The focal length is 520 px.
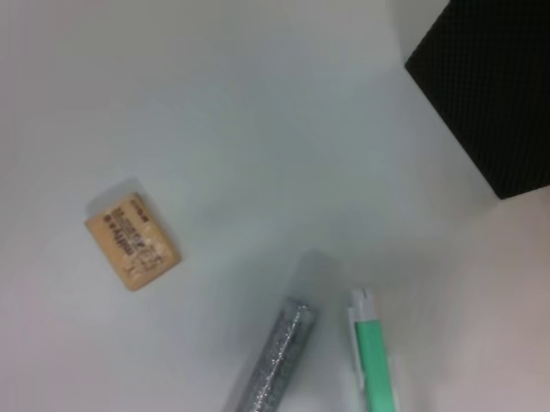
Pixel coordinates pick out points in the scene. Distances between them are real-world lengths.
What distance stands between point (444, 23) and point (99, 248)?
15.3 centimetres

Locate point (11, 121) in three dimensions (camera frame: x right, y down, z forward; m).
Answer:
(-0.107, -0.034, 0.210)

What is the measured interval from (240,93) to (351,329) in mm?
106

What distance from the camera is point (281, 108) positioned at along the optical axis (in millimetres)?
218

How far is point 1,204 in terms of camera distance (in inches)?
8.07

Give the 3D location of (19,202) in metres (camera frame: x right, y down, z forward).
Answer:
(-0.102, -0.002, 0.206)

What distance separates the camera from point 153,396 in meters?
0.199

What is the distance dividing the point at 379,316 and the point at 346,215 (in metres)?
0.042

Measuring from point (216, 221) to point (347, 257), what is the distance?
0.055m

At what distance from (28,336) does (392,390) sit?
141 millimetres

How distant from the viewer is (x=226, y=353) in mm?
203

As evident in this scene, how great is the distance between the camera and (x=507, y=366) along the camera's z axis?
21.0 centimetres

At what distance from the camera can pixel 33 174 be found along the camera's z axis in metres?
0.207

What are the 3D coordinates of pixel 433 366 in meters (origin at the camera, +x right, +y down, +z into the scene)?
(0.060, 0.063, 0.208)

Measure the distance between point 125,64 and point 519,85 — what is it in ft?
0.491

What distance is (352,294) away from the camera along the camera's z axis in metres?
0.209

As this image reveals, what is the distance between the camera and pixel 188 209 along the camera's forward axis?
21.0 centimetres

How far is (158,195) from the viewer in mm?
210
